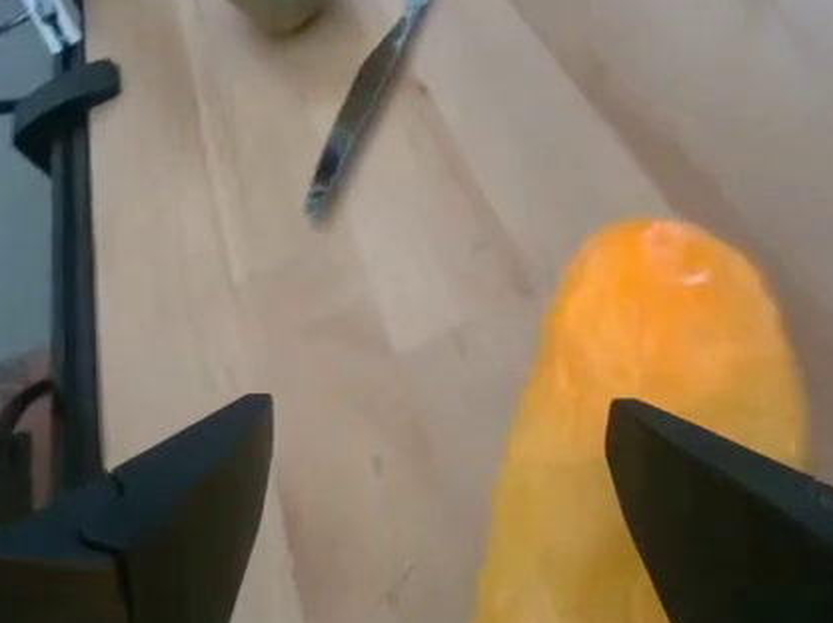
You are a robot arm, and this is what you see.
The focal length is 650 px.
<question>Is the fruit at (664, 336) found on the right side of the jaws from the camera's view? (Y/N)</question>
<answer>Y.</answer>
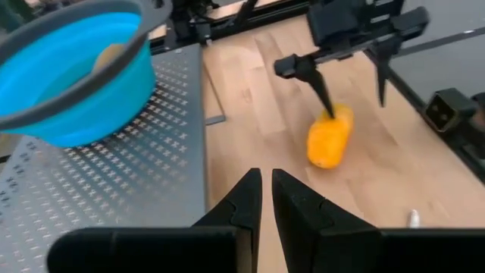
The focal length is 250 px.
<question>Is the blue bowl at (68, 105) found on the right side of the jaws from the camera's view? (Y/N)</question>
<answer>N.</answer>
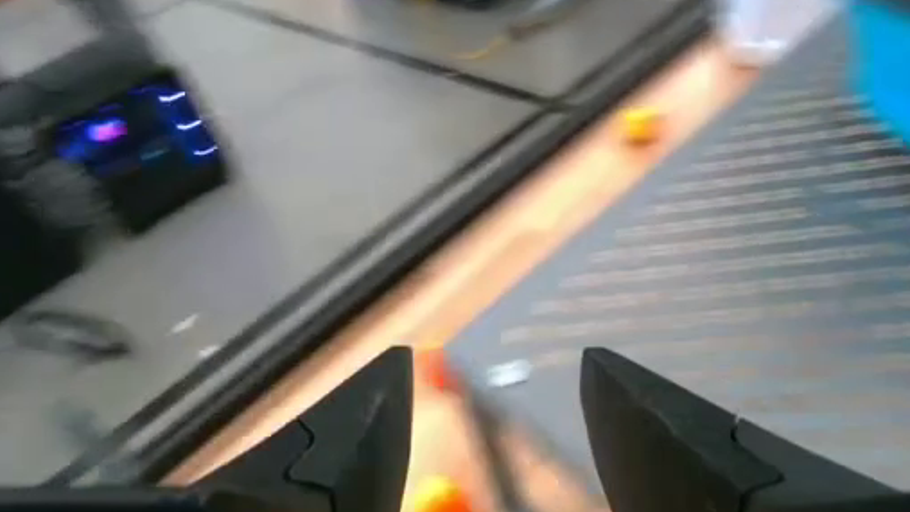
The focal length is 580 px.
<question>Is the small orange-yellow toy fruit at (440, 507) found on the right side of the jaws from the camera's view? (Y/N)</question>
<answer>N.</answer>
